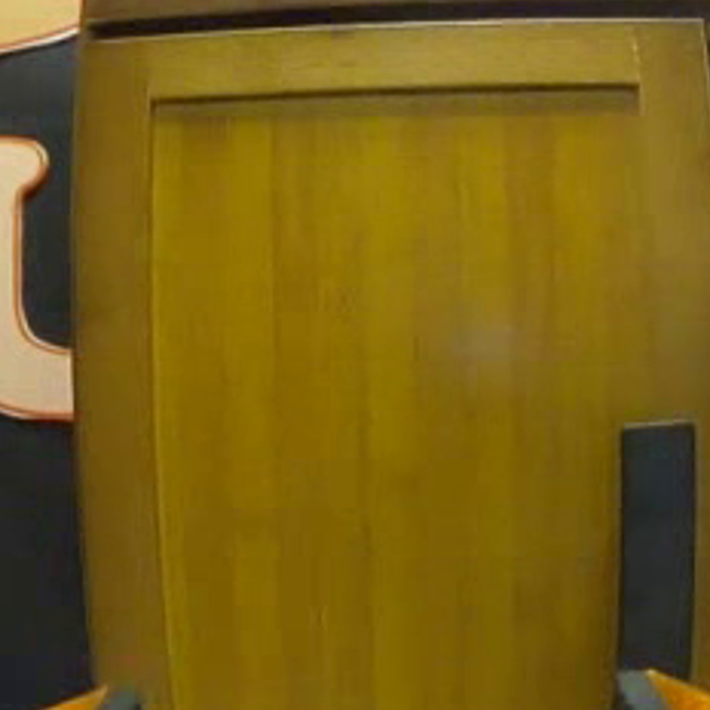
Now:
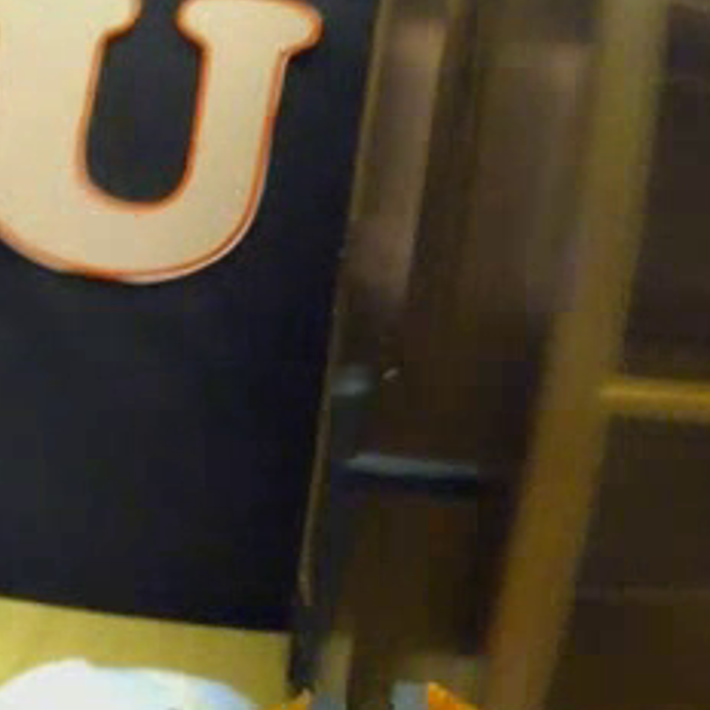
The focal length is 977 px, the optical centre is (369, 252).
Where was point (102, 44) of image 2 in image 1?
[20, 199]
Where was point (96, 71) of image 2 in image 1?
[19, 226]
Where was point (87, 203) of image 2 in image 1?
[32, 352]
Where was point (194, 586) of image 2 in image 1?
out of view
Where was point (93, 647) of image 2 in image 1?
out of view
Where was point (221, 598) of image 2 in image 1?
out of view
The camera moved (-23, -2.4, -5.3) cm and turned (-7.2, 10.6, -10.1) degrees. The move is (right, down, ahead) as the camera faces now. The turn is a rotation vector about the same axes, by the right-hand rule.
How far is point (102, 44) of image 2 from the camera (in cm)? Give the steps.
In image 1: (20, 199)
Lens distortion: too large to triangulate
Estimated depth ≈ 91.5 cm
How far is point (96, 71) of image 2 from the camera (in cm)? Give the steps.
In image 1: (19, 226)
Lens distortion: too large to triangulate
Estimated depth ≈ 91.7 cm
